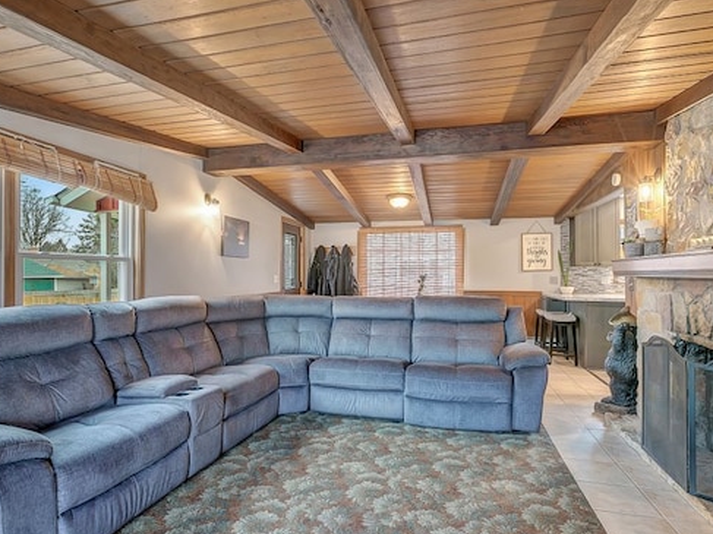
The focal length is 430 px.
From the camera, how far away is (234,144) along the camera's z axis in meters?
4.35

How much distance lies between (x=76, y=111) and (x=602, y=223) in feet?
19.5

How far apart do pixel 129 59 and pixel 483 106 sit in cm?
244

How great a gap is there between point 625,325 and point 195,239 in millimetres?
4149

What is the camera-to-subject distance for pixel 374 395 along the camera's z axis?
3624 mm

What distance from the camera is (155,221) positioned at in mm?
3911

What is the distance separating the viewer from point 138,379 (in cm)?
277

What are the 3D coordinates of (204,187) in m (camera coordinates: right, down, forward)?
(-1.68, -0.86, 4.62)

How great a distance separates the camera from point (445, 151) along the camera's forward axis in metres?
3.89

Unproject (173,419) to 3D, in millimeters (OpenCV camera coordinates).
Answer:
(-1011, 839, 2305)

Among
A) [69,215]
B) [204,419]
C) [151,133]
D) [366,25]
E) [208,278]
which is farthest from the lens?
[208,278]

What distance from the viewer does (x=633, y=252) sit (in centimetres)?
350

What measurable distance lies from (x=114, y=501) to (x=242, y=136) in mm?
3201

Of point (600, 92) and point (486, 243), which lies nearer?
point (600, 92)

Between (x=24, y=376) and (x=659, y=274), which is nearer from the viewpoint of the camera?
(x=24, y=376)

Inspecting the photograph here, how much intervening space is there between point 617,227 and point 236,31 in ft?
16.4

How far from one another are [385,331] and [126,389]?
90.0 inches

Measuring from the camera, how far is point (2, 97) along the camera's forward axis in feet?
8.13

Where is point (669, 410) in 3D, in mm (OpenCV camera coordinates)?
(1892, 873, 2741)

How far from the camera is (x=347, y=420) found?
3.60 meters

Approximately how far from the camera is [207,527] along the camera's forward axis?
6.72 ft

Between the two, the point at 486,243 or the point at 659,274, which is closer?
the point at 659,274

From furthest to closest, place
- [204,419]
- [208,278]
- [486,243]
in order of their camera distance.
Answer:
[486,243] > [208,278] > [204,419]
